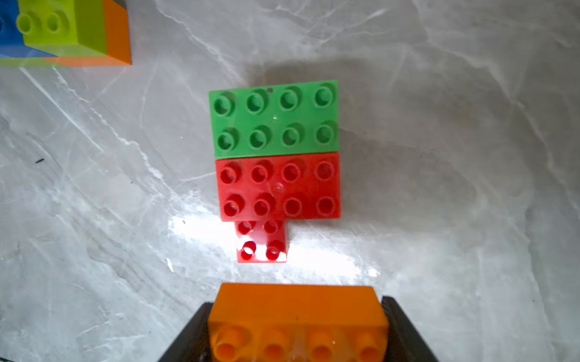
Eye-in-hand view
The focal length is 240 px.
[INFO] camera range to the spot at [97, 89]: 161 millimeters
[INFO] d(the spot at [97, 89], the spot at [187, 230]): 110 millimeters
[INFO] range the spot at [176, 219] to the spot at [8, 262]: 158 millimeters
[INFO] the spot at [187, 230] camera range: 172 millimeters
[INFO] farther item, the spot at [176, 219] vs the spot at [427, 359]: the spot at [176, 219]
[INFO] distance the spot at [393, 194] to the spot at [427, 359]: 101 millimeters
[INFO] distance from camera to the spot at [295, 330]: 82 millimeters
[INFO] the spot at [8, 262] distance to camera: 191 millimeters
